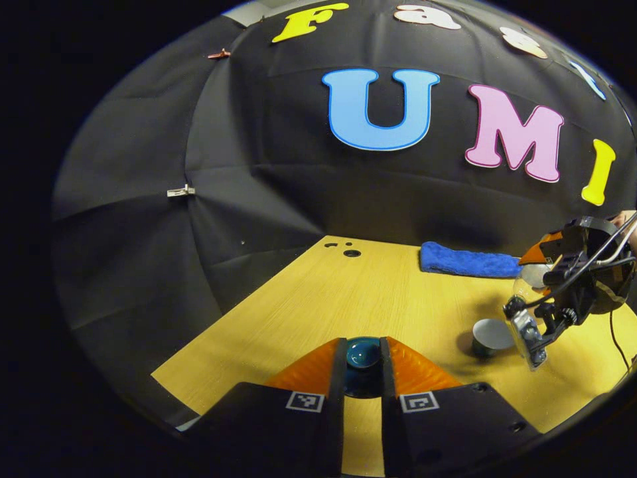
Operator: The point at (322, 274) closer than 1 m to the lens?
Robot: yes
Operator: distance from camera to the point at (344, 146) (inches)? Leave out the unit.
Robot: 22.5
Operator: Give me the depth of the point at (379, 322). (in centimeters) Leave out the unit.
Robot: 33.8
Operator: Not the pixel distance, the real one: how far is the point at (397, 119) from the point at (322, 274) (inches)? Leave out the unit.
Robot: 20.6
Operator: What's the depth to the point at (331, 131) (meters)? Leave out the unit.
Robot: 0.555
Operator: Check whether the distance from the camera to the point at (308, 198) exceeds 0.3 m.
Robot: yes
